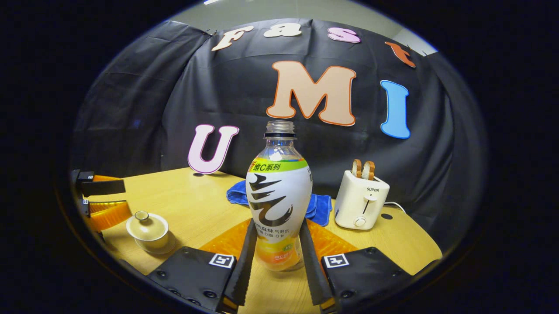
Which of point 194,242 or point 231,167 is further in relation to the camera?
point 231,167

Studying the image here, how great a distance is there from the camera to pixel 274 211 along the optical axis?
95 mm

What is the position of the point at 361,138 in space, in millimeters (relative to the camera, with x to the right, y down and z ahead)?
(332, -100, 496)

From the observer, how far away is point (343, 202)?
359mm

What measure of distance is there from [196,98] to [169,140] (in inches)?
12.99

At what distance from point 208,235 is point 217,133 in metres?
0.59

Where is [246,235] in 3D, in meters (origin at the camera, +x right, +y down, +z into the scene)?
(-0.029, 0.072, 0.101)

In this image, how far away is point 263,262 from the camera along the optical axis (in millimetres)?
124

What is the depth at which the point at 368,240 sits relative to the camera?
10.31 inches

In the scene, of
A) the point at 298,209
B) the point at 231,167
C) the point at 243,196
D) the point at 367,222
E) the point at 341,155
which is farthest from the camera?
the point at 231,167

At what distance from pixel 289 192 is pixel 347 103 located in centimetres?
56.1

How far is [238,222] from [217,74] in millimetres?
843

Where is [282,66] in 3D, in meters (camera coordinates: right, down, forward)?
(0.011, -0.509, 0.525)

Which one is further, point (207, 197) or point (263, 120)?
point (263, 120)

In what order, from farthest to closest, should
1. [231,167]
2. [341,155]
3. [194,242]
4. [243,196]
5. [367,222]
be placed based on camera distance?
[231,167] → [341,155] → [243,196] → [367,222] → [194,242]

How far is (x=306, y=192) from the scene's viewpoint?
0.338 feet

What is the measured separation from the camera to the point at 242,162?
2.234 ft

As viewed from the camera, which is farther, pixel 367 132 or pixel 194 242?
pixel 367 132

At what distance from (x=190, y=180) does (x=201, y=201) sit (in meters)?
0.23

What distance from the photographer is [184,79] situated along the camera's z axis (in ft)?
1.79

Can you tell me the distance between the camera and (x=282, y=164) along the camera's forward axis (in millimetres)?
99

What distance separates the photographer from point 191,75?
22.08 inches

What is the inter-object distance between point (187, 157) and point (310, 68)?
854 mm
